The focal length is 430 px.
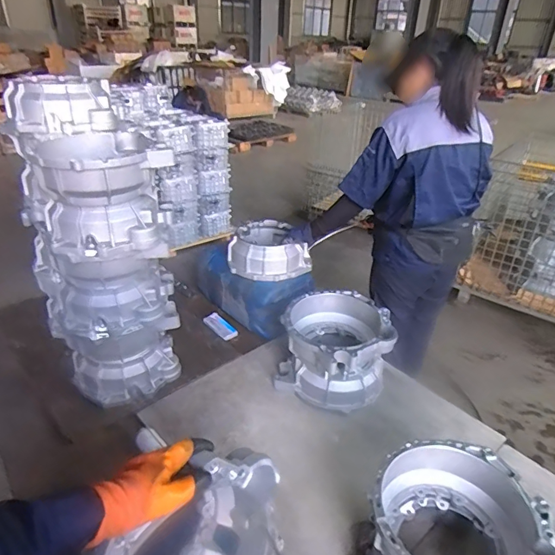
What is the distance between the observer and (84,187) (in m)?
1.096

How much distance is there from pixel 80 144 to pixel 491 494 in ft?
4.647

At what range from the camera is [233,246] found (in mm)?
1661

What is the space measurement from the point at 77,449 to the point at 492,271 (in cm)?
217.6

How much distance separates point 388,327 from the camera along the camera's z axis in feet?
4.363

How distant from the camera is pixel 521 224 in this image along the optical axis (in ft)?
7.340

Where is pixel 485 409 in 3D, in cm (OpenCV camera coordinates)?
(89.4, 57.0, 184.2)

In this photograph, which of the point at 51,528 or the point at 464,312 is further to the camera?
the point at 464,312

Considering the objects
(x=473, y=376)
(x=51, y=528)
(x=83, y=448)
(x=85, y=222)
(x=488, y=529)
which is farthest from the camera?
(x=473, y=376)

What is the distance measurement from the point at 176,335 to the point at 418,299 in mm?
896

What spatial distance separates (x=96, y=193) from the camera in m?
1.109

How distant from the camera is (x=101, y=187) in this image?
110.4 centimetres

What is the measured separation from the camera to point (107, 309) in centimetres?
126.6

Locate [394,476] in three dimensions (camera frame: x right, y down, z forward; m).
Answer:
(0.258, 0.439, 0.941)

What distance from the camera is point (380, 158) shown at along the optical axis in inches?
50.84

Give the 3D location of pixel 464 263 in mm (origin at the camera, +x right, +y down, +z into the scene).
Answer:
(1078, -79, 2486)

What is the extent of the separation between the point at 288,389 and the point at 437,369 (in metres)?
0.897

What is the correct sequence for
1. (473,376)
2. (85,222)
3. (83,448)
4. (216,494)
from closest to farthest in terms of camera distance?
(216,494), (85,222), (83,448), (473,376)

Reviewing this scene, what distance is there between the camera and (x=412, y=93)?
52.87 inches

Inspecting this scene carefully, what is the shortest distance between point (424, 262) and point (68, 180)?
1.058m

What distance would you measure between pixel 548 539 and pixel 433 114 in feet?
3.438

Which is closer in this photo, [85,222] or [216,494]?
[216,494]

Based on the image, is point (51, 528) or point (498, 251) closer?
point (51, 528)
